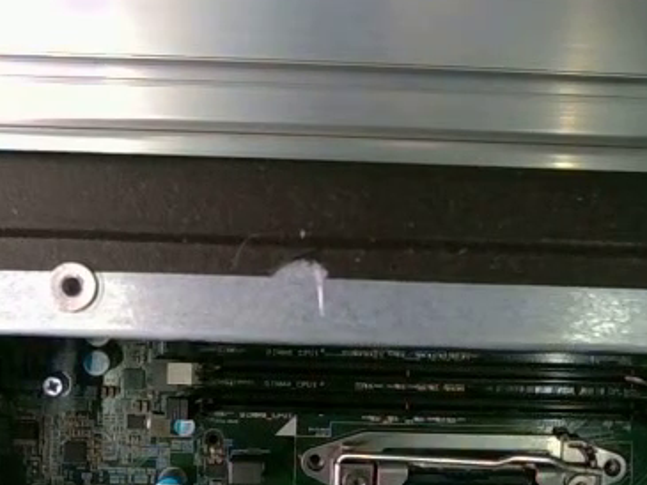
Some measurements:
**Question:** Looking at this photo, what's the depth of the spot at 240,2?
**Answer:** About 24.7cm.

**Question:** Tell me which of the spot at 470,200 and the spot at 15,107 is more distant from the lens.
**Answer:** Looks like the spot at 15,107.

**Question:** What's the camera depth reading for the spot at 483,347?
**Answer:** Somewhere near 7.2cm.

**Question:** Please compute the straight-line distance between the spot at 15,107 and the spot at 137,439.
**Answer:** Around 12.3cm.

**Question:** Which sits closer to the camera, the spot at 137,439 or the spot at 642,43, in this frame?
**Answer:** The spot at 137,439 is in front.

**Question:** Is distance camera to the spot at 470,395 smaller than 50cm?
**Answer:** yep

